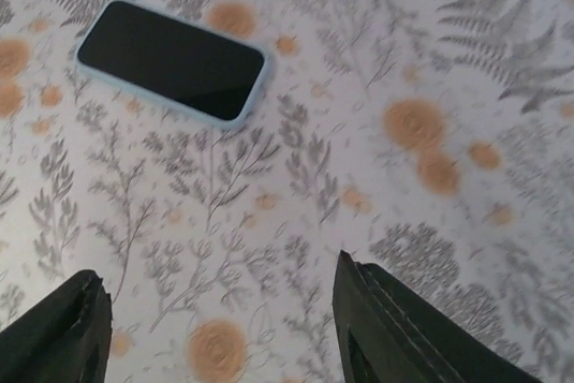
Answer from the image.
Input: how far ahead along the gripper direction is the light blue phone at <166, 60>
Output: Roughly 28.8 centimeters.
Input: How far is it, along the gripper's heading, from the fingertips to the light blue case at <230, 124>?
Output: Roughly 25.1 centimeters.
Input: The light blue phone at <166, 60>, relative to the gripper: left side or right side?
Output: The light blue phone at <166, 60>? left.
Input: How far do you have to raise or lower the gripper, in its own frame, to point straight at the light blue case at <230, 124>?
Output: The gripper's vertical error to the light blue case at <230, 124>, expressed in its own frame, is 7.7 centimeters down.
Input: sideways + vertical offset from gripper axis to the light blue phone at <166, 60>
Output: The gripper should go 5.4 centimeters left and 3.8 centimeters down.
